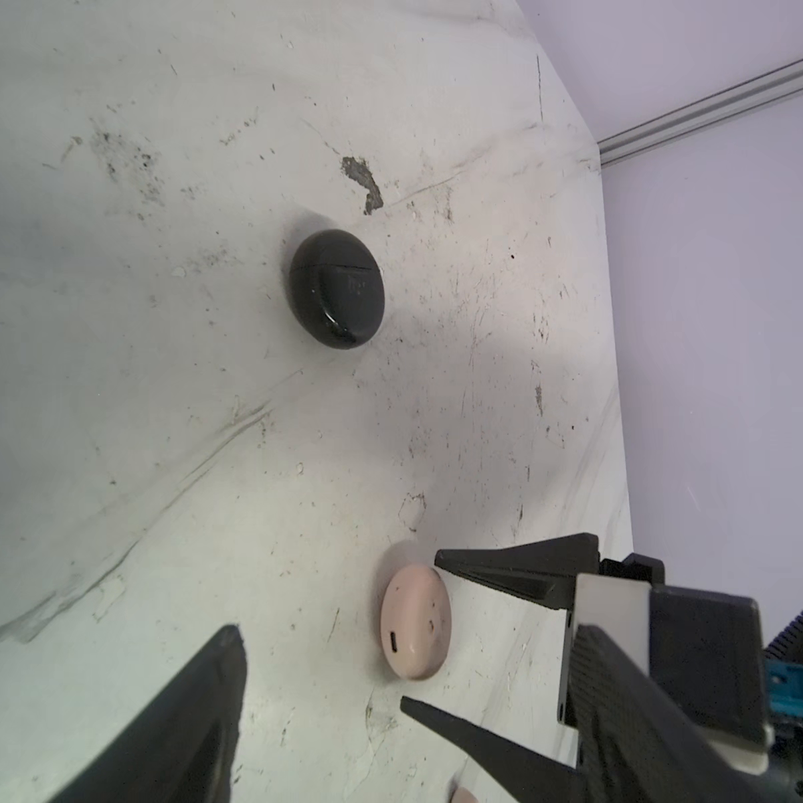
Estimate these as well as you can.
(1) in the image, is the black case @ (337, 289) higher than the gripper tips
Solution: Yes.
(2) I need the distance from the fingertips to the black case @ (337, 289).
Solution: Approx. 5.4 in.
